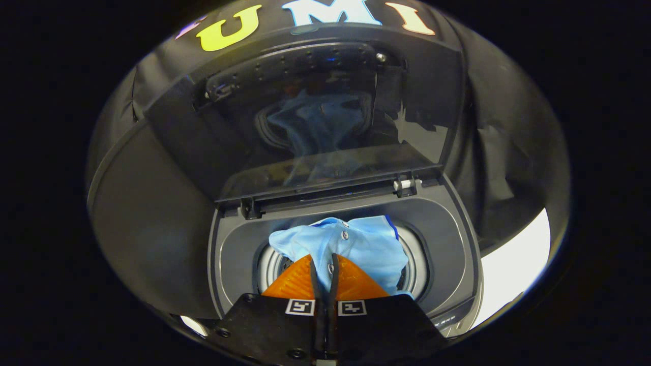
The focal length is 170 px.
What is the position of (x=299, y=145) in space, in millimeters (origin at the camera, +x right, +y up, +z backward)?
(-32, 55, -169)

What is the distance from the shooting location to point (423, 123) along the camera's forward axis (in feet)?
0.467

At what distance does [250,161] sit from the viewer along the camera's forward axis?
0.593 feet

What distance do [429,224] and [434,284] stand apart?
0.105 m

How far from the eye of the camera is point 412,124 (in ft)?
0.478

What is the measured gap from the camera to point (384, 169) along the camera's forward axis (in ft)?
0.625

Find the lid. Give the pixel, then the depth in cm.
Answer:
(326,116), 14.4 cm

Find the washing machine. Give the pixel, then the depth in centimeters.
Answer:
[442,229], 17.5 centimeters

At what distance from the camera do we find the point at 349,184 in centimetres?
20.2

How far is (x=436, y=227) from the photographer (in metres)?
0.184

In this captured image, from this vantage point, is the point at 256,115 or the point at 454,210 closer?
the point at 256,115

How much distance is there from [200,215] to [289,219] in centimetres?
16.2

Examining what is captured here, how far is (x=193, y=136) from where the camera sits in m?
0.141

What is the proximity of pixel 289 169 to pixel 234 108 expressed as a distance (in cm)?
10.4

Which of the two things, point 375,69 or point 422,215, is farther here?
point 422,215

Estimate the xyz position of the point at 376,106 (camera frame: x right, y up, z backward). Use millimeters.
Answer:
(45, 91, -135)

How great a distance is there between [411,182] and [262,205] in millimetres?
206

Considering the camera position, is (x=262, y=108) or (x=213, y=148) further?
(x=213, y=148)

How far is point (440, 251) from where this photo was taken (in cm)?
17.1
